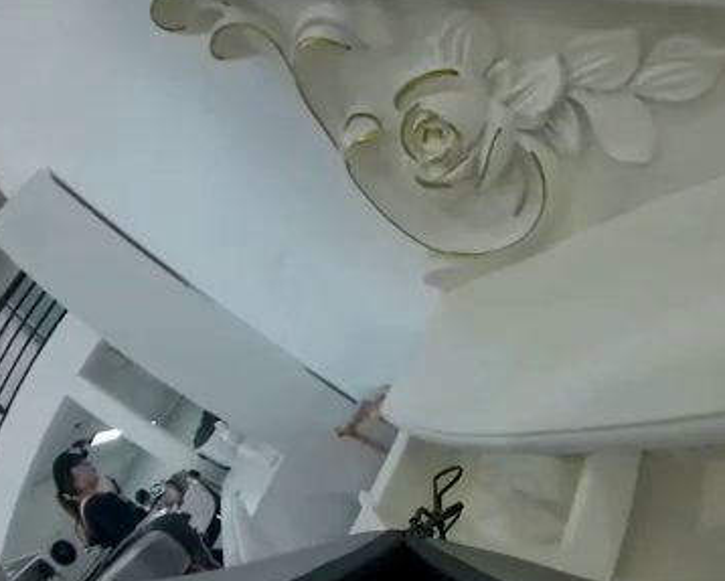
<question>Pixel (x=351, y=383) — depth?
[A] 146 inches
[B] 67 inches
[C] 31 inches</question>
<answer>C</answer>
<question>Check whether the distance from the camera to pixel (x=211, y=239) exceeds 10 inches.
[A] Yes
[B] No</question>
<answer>A</answer>
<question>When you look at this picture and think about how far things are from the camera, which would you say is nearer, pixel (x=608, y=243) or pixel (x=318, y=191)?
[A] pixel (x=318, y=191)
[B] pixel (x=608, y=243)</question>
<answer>B</answer>
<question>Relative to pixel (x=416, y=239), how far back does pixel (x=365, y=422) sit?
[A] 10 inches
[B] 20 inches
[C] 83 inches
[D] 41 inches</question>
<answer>B</answer>
